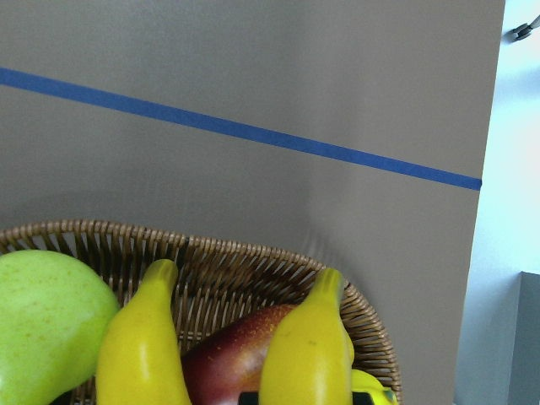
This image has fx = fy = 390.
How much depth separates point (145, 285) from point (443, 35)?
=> 113 mm
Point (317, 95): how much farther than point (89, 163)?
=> 45 mm
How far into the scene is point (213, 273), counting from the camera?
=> 249 mm
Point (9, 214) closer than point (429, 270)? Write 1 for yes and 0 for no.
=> 1
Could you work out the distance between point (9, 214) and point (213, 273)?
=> 127 mm
